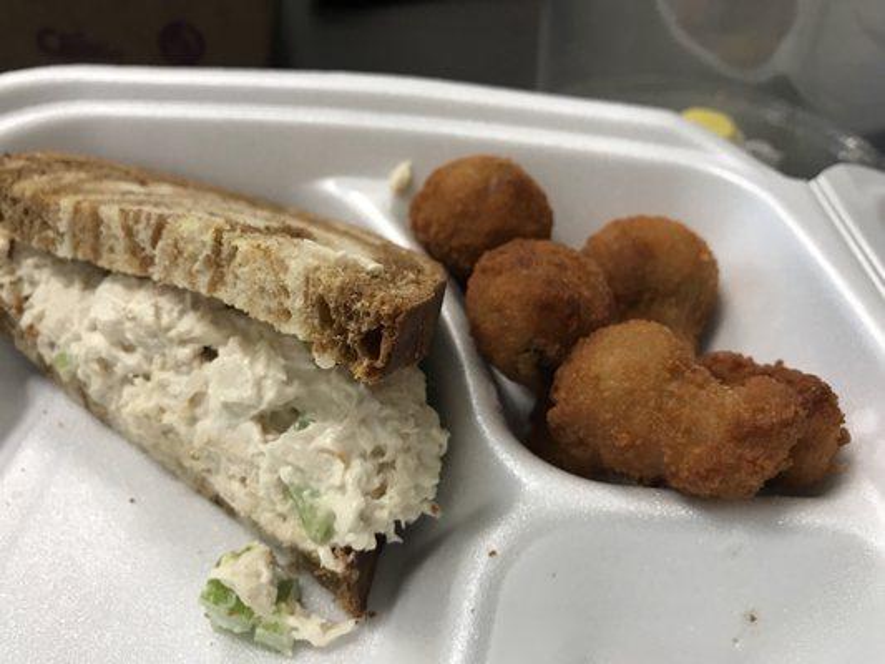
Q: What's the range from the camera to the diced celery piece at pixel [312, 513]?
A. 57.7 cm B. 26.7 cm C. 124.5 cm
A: B
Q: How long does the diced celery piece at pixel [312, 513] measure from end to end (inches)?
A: 0.5 in
